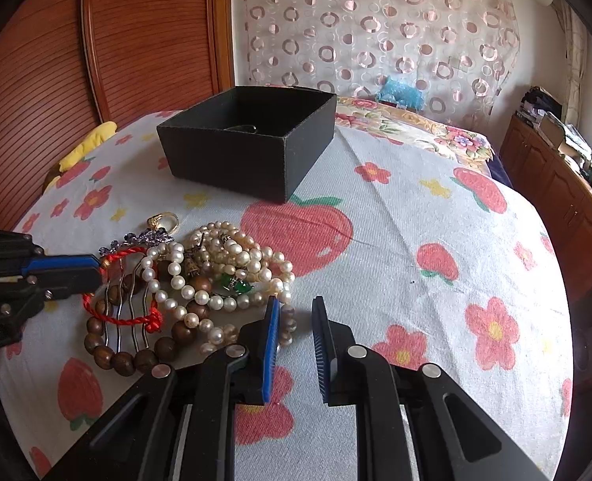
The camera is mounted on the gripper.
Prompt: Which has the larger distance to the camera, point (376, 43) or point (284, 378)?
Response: point (376, 43)

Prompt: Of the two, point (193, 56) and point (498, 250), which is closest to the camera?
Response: point (498, 250)

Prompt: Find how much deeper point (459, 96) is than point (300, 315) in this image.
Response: about 119.9 cm

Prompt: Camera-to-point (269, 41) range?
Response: about 158.4 cm

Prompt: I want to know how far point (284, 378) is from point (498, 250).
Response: about 19.8 cm

